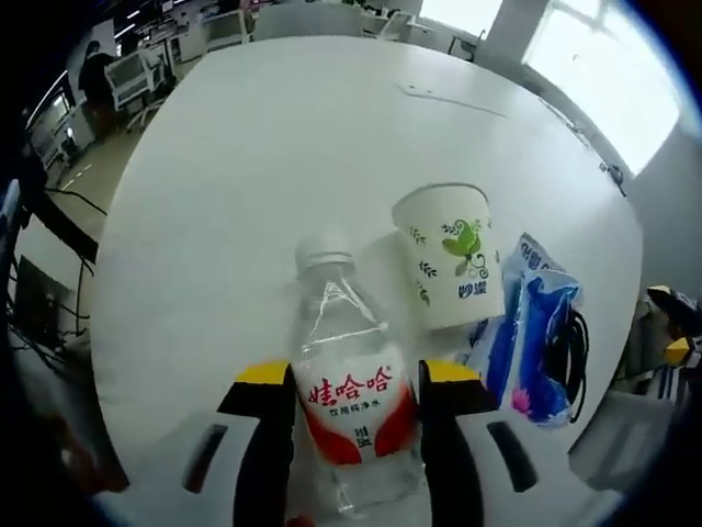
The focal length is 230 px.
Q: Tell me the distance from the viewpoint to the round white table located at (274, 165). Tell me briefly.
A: 194 mm, roughly.
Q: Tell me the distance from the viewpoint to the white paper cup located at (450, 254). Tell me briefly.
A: 115 mm, roughly.
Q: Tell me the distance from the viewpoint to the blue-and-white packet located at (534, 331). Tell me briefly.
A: 136 mm, roughly.
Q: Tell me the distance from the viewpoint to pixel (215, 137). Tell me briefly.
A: 205 mm, roughly.
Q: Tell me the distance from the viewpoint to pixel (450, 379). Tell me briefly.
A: 78 mm, roughly.
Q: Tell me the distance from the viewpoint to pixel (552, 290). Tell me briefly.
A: 145 mm, roughly.
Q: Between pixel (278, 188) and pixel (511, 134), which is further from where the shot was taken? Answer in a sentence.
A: I'd go with pixel (511, 134).
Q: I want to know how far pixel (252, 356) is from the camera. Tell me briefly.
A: Depth: 126 mm.
